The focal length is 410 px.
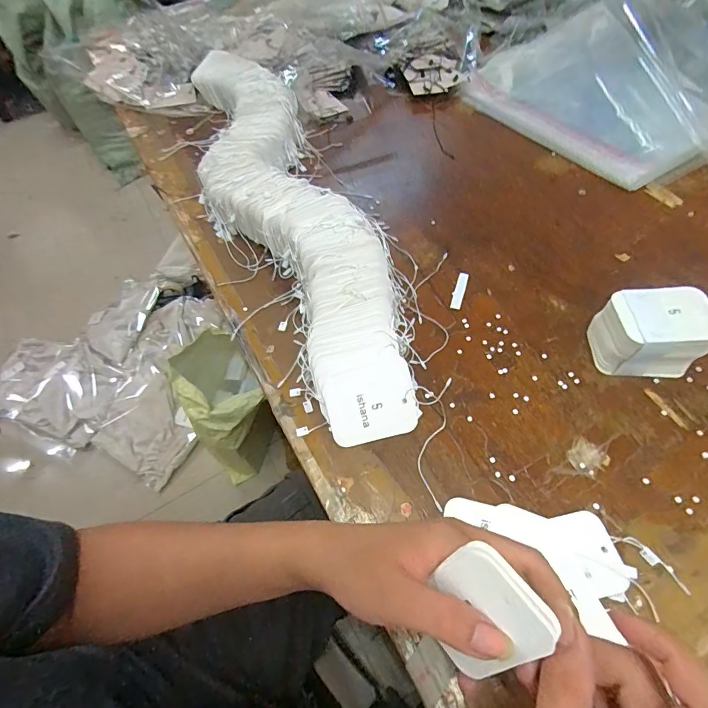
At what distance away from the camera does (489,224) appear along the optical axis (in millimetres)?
456

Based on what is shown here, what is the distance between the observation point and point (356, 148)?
1.787ft

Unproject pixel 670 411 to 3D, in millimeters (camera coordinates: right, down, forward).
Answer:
(252, 45, 337)

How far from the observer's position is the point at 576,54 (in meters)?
0.620

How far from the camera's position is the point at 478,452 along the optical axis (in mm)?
328

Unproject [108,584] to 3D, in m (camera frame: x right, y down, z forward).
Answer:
(-0.172, 0.160, 0.288)

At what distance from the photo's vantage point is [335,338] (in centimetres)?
34.3

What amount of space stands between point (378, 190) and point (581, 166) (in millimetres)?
247

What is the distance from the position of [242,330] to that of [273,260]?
0.302 ft

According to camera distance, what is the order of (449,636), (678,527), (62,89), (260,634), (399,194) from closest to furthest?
(449,636)
(678,527)
(260,634)
(399,194)
(62,89)

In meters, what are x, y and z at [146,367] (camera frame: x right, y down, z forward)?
(-0.597, 0.035, 1.162)

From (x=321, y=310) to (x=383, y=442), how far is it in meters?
0.122

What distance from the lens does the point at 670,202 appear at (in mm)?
454

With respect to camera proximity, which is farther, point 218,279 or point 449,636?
point 218,279

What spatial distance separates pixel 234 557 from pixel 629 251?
0.458m

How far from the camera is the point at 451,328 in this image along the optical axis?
0.389 meters

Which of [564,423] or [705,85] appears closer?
[564,423]

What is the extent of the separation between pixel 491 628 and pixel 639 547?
0.507ft

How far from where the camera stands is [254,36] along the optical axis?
0.633 m

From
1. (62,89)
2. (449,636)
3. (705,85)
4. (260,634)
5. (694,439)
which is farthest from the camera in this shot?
(62,89)

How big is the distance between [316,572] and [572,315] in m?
0.315

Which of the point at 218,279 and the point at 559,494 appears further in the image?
the point at 218,279

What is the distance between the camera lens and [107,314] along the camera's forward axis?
124.7 cm
